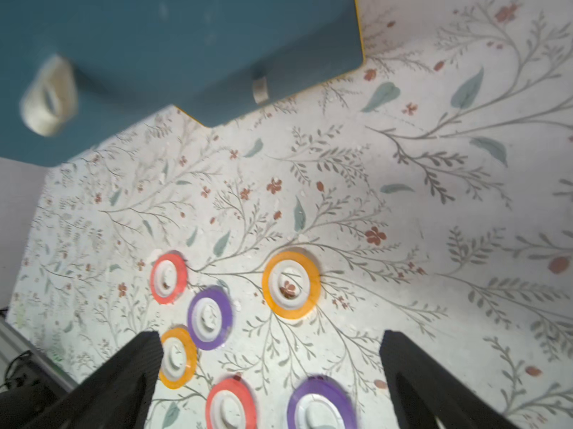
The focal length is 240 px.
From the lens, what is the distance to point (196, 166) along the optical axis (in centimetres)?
30.1

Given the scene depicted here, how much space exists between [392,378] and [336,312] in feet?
0.355

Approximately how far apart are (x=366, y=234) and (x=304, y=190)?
6.8cm

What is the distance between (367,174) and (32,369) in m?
0.565

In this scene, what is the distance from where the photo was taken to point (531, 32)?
0.182 m

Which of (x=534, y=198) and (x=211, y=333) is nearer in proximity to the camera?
(x=534, y=198)

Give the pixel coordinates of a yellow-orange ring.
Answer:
(315, 286)

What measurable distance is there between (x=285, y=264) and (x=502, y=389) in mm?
161

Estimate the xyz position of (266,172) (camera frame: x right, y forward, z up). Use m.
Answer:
(-0.021, 0.255, 0.042)

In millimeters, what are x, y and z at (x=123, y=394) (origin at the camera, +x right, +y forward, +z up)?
(-54, 77, -55)

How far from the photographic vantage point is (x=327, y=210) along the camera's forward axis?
222 millimetres

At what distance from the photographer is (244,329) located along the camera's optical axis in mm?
236

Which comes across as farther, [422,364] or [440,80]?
[440,80]

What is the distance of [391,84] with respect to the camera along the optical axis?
0.217 m

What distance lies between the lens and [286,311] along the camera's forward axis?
22.0 centimetres

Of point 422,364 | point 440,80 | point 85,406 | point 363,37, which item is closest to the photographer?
point 85,406

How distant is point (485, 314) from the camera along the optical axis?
0.167 meters

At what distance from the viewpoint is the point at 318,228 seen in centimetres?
22.2
